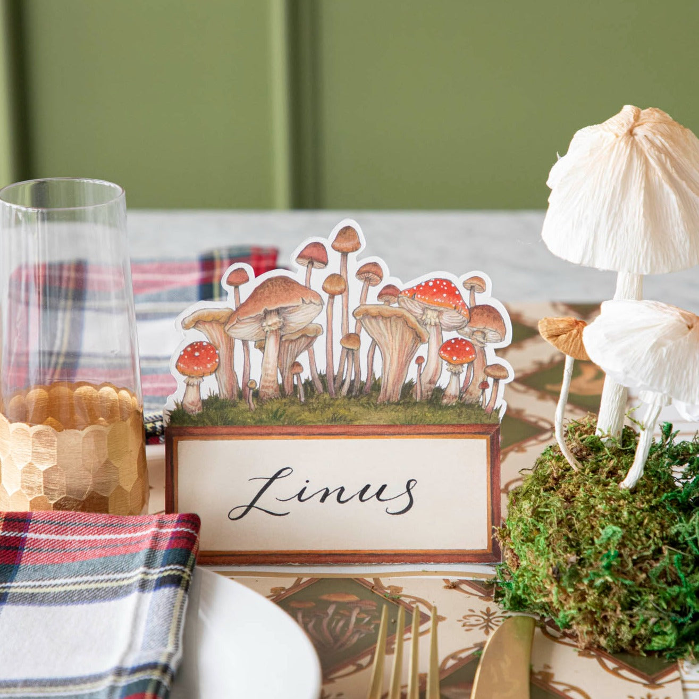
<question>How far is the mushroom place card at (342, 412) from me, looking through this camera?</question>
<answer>It's 42.2 centimetres away.</answer>
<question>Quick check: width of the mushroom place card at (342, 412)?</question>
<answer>I'd estimate 11.5 centimetres.</answer>
